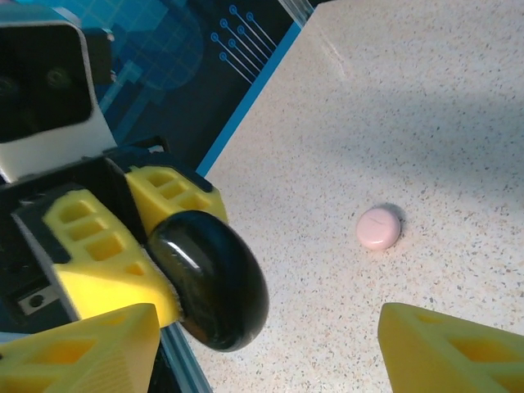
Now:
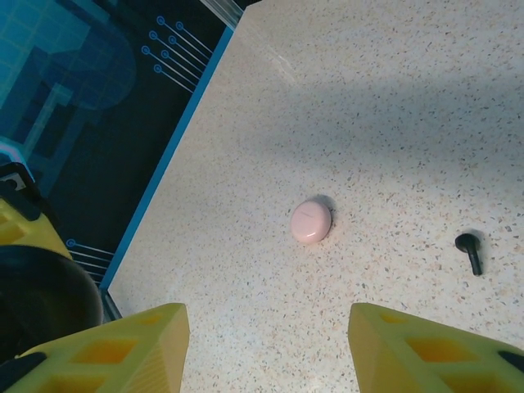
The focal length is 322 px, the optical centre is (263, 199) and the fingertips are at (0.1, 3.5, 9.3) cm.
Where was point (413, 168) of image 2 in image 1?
[497, 190]
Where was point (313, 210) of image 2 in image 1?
[383, 218]
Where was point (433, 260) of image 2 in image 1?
[514, 286]
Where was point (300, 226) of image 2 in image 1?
[366, 231]
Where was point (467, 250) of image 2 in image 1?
out of view
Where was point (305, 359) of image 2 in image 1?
[360, 362]
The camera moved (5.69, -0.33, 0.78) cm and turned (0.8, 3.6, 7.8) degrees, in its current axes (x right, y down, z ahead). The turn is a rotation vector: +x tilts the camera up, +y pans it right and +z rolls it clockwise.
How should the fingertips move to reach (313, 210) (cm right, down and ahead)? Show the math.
Match in image 1: (383, 218)
Lens distortion: small
With the camera's turn undone = (383, 218) rotated by (-0.8, -3.6, -7.8) degrees = (362, 207)
Disparity in x = 362 - 313 = 49 px
Pixels from centre = 362 - 263 = 99 px
Depth = (focal length × move right - pixels from centre × move ahead) / disparity = (322 × 5.69 - 99 × 0.78) / 49 = (1832.18 - 77.22) / 49 = 1754.96 / 49 = 35.8 cm
Right of the camera = (x - centre x) × depth / focal length = (313 - 263) × 35.8 / 322 = 5.6 cm
Down from the camera = (y - centre y) × depth / focal length = (210 - 199) × 35.8 / 322 = 1.2 cm
From the fingertips = (right, down, depth) - fingertips = (5.6, 1.2, 35.8) - (0.1, 3.5, 9.3) = (5.5, -2.3, 26.5) cm
Is that point where the fingertips would close? no
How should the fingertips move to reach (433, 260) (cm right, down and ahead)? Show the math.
Match in image 1: (514, 286)
Lens distortion: small
With the camera's turn undone = (514, 286) rotated by (-0.8, -3.6, -7.8) degrees = (493, 255)
Disparity in x = 493 - 433 = 60 px
Pixels from centre = 493 - 263 = 230 px
Depth = (focal length × move right - pixels from centre × move ahead) / disparity = (322 × 5.69 - 230 × 0.78) / 60 = (1832.18 - 179.4) / 60 = 1652.78 / 60 = 27.5 cm
Right of the camera ≈ 14.7 cm
Down from the camera ≈ 5.3 cm
From the fingertips = (right, down, depth) - fingertips = (14.7, 5.3, 27.5) - (0.1, 3.5, 9.3) = (14.6, 1.8, 18.2) cm
Is that point where the fingertips would close? no
